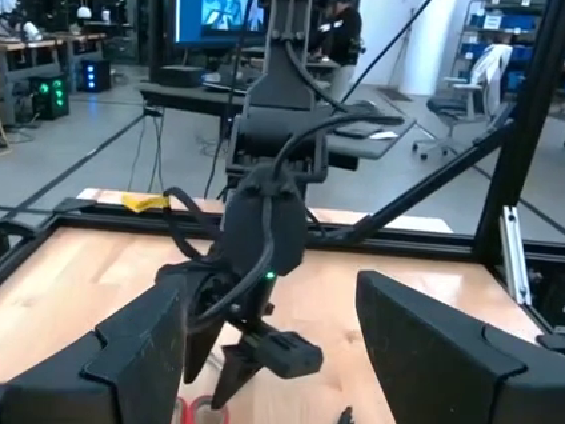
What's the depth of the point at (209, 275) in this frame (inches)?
It's about 13.1in away.
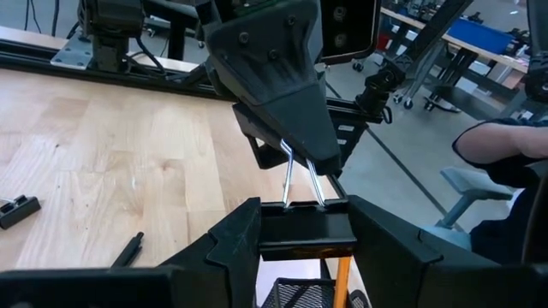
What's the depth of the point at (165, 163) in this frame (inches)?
It's about 14.9in away.
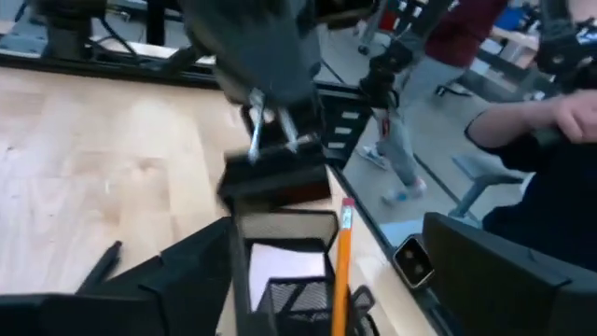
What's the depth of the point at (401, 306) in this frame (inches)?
It's about 12.3in away.
